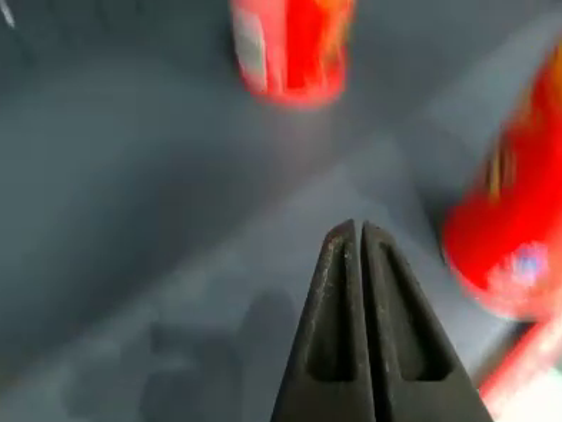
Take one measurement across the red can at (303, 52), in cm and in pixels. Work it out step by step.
Actual span ≈ 6.0 cm
Edge pixels: (236, 52), (345, 52)
Apparent span = 345 − 236 = 109 px
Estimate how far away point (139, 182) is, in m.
0.234
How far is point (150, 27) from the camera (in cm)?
28.7
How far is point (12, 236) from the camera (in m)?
0.214
